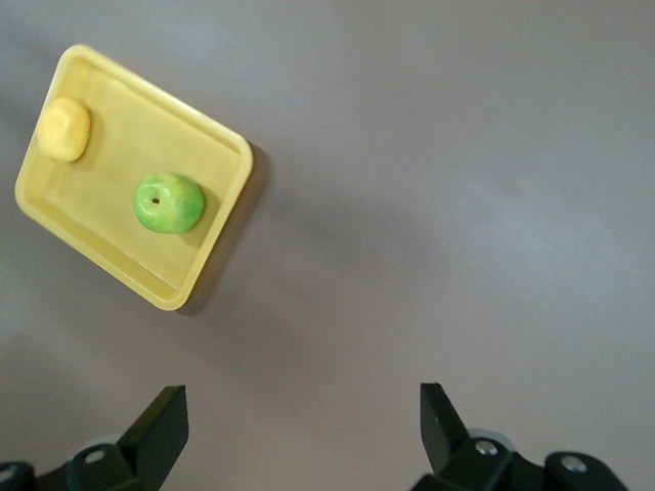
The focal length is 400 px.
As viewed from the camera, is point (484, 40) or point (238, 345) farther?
point (238, 345)

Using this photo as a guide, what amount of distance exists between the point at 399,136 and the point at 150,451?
430mm

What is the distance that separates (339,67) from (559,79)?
0.816ft

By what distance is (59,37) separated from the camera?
59.0 centimetres

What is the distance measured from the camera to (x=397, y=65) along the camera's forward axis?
46.9 centimetres

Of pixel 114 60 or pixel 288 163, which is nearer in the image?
pixel 288 163

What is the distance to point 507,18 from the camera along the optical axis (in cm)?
43.4

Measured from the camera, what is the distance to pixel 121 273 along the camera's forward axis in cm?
56.3

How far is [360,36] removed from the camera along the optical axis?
0.477 metres

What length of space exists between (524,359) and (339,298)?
0.232m

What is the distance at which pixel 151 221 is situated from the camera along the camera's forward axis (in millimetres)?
483

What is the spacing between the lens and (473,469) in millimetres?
95

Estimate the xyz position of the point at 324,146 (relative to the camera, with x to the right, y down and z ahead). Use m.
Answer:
(-0.006, -0.127, 0.501)

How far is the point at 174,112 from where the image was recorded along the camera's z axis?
1.781 ft

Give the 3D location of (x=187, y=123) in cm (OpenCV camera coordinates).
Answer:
(-19.5, -17.0, 54.2)

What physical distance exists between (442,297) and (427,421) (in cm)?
35.9

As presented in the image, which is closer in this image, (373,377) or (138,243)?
(373,377)

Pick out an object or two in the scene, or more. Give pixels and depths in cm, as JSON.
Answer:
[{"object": "tray", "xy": [113, 199], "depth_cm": 58.8}]
